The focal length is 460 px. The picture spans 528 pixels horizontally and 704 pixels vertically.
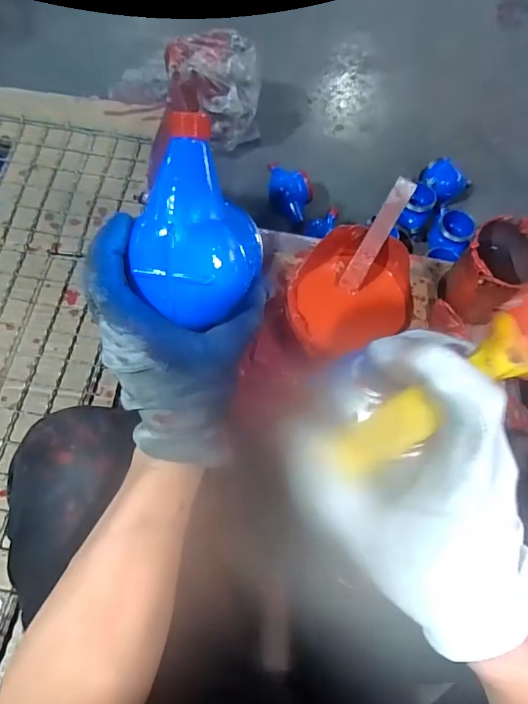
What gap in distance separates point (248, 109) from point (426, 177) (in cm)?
41.7

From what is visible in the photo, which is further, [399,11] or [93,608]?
[399,11]

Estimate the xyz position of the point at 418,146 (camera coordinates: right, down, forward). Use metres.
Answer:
(0.410, -0.547, 1.230)

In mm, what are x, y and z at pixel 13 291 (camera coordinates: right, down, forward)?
(-317, -77, 587)

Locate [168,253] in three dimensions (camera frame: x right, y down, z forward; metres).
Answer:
(-0.056, -0.058, 0.270)

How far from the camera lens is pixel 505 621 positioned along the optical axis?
0.714ft

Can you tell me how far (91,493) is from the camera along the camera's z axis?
33.2 cm

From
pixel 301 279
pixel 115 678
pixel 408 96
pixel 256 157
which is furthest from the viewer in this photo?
pixel 408 96

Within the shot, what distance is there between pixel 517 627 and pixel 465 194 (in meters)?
1.053

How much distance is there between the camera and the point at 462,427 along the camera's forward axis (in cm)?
17.5

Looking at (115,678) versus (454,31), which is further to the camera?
(454,31)

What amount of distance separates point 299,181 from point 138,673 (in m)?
0.928

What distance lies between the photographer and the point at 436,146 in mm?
1239

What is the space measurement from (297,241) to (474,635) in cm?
60.7

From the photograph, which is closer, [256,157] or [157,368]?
[157,368]

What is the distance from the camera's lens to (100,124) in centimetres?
67.6

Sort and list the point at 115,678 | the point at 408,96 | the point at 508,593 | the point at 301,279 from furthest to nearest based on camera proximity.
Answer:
the point at 408,96, the point at 301,279, the point at 115,678, the point at 508,593

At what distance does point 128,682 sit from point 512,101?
1.569 metres

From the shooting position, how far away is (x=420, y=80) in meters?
1.323

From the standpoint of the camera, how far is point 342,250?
62.3 centimetres

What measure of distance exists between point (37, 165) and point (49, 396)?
0.343 m

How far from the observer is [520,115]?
4.253 feet

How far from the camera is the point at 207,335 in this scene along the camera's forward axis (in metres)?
0.301
